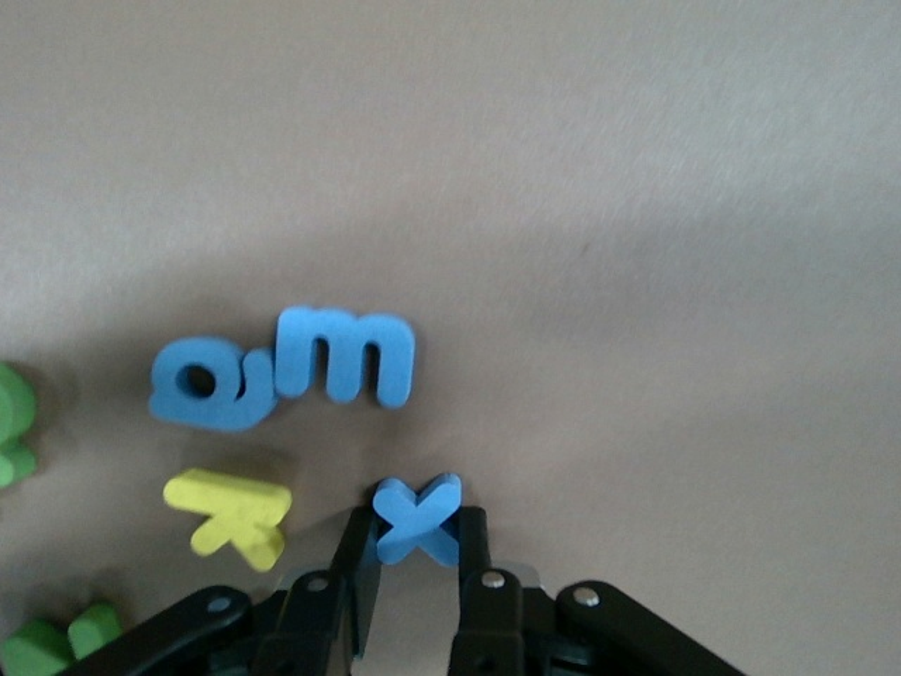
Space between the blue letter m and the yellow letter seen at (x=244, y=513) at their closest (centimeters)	2.7
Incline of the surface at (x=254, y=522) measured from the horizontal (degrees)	9
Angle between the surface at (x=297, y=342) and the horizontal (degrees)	3
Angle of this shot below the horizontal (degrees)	84
